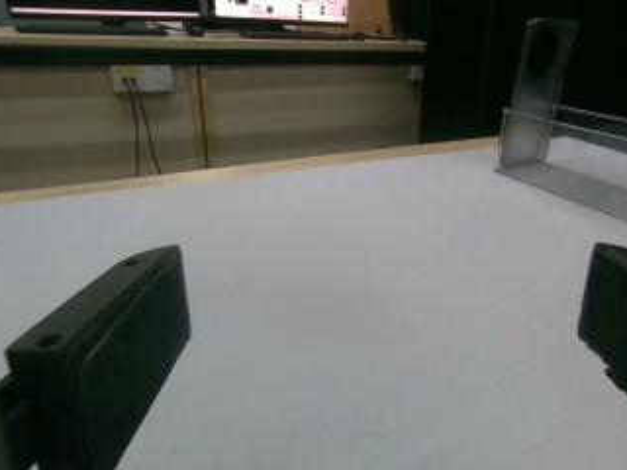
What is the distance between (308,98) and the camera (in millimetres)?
1645

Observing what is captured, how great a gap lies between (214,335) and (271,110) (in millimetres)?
1459

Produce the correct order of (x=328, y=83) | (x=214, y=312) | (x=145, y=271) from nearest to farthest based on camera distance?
(x=145, y=271) < (x=214, y=312) < (x=328, y=83)

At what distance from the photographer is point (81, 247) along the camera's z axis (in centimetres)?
31.9

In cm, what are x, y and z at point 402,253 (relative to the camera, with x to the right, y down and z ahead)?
(6.8, 1.4, 31.9)

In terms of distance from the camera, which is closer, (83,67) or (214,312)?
(214,312)

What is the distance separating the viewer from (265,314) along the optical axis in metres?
0.255

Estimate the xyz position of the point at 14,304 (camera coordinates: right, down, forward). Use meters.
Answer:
(-0.176, 0.041, 0.261)

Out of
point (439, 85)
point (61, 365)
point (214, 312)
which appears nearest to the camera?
point (61, 365)

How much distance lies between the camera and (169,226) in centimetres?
35.0

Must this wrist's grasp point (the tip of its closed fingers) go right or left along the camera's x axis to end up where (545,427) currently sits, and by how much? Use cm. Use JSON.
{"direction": "right", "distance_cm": 8.7}

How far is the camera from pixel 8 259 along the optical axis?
0.303 meters

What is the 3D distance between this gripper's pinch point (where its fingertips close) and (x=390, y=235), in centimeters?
23.7

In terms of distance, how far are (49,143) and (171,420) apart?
54.14 inches

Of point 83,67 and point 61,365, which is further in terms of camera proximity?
point 83,67

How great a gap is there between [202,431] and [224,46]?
1.367 meters

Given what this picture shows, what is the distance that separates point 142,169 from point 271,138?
18.77 inches

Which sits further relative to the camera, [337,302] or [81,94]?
[81,94]

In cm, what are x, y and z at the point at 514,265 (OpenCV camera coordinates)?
(14.9, 2.3, 30.6)

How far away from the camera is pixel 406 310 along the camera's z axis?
258 millimetres

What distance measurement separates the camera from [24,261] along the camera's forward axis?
302 millimetres

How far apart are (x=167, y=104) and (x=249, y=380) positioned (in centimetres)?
137.5

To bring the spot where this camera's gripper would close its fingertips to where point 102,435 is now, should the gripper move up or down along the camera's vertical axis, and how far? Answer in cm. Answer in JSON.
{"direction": "down", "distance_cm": 2.3}

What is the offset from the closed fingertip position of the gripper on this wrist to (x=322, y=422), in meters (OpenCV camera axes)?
(-0.013, 0.075, 0.075)

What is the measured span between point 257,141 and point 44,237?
1.348 m

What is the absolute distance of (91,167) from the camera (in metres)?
1.389

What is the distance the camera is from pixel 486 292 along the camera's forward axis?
27.5cm
